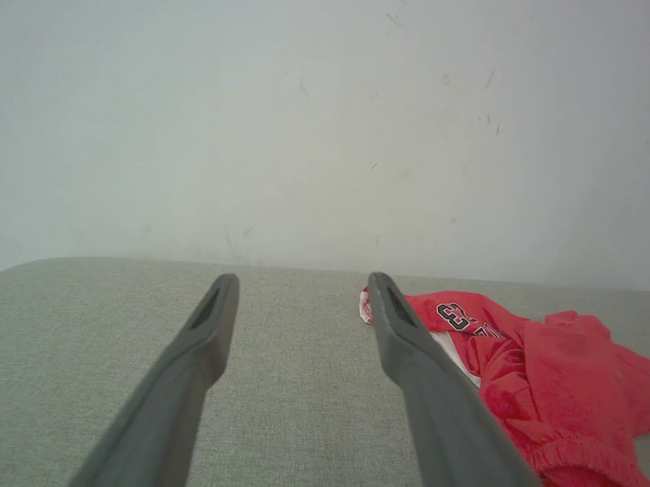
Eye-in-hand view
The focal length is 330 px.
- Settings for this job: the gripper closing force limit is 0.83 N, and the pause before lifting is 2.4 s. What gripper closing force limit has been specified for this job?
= The specified gripper closing force limit is 0.83 N.
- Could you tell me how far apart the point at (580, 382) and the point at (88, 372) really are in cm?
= 36.2
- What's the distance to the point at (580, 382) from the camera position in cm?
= 21.4
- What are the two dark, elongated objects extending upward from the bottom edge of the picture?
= The gripper's fingers
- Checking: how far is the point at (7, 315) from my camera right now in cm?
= 32.7
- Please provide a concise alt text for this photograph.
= A robotic gripper is positioned before a grey fabric surface with a crumpled red garment on it and a pale, scuffed wall behind.
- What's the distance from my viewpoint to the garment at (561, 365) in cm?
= 22.8
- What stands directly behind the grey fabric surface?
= A pale, scuffed wall stands directly behind the grey fabric surface.
